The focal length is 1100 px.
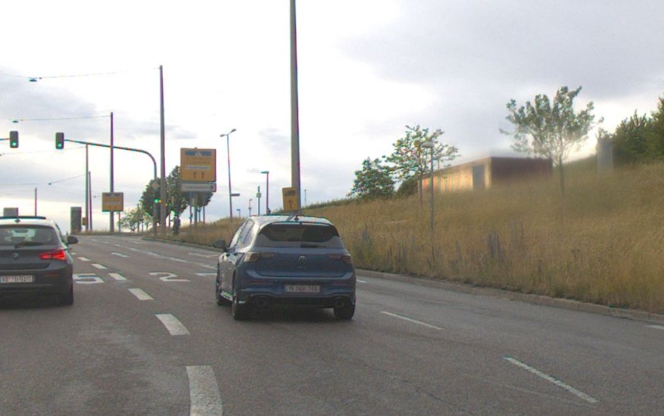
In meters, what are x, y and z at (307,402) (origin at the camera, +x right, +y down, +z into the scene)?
(-0.19, 1.49, 8.96)

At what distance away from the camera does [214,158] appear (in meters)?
63.7

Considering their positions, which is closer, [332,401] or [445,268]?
[332,401]

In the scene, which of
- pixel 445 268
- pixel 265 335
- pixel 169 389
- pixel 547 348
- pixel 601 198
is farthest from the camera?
pixel 601 198

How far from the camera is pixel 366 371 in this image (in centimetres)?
1069

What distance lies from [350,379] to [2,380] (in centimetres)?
328

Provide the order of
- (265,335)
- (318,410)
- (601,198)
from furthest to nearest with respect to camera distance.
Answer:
(601,198), (265,335), (318,410)

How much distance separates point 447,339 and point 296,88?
3271 centimetres

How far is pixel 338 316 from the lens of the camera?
590 inches

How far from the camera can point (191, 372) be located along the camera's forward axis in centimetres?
1080

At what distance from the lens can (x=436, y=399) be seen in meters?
8.93

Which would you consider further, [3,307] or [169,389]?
[3,307]

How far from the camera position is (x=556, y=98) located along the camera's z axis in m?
43.2

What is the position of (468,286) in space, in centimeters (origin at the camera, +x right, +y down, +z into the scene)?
(296, 162, 2377)

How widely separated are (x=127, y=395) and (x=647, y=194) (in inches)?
1469

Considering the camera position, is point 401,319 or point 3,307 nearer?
point 401,319

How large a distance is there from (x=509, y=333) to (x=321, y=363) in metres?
3.77

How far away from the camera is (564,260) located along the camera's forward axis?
72.6ft

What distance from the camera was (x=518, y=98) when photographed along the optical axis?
142 feet

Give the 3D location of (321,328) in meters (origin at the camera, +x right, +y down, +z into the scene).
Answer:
(-0.13, 1.51, 14.62)

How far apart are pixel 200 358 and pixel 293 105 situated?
112 ft

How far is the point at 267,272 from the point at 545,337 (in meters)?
3.81

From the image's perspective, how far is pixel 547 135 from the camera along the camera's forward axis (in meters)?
43.5
